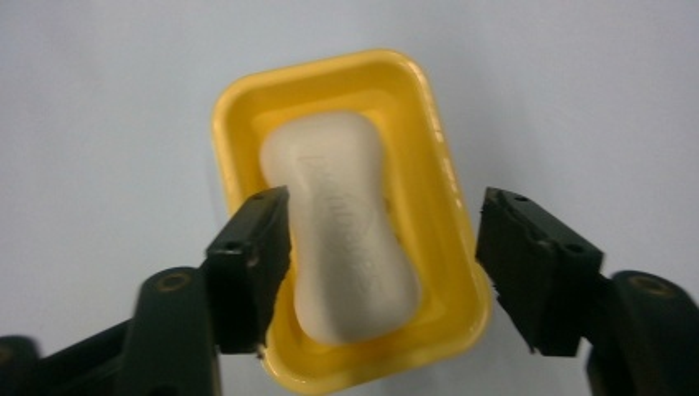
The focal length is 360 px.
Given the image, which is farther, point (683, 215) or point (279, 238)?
point (683, 215)

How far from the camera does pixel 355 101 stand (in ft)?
0.547

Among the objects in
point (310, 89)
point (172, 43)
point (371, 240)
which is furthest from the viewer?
point (172, 43)

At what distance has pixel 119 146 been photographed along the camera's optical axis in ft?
0.576

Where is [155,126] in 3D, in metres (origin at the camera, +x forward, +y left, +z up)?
(0.178, 0.096, 0.036)

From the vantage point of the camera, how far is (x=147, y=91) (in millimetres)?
180

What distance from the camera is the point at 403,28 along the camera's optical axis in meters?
0.192

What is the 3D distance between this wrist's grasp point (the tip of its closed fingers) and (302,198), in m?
0.036

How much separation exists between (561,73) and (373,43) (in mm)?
104

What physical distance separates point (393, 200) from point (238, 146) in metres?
0.074

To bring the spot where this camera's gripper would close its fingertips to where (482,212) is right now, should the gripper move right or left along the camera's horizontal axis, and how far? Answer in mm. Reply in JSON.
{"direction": "right", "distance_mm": 27}

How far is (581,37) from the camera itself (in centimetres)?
19.8

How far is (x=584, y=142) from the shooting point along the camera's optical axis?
7.51 inches

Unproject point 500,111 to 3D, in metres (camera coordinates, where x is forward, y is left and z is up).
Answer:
(0.190, -0.080, 0.046)

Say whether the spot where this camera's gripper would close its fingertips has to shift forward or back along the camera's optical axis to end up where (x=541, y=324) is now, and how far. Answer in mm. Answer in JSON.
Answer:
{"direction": "back", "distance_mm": 40}

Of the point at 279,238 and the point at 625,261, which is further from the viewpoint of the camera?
the point at 625,261

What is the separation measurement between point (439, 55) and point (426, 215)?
0.091 meters

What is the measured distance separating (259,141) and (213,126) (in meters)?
0.022

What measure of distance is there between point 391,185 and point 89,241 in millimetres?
146

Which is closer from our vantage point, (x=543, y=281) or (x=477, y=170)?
(x=543, y=281)

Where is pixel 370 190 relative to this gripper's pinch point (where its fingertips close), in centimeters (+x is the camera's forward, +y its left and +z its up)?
(2.6, 0.1, 0.9)

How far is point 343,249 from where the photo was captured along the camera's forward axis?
134 mm

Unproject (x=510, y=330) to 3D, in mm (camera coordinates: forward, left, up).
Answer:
(176, -80, -66)

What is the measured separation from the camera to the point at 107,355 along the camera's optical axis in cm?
6.2

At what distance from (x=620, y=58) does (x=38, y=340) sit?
0.329 metres

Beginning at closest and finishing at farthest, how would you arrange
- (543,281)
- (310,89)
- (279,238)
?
1. (543,281)
2. (279,238)
3. (310,89)

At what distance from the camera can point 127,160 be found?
0.574ft
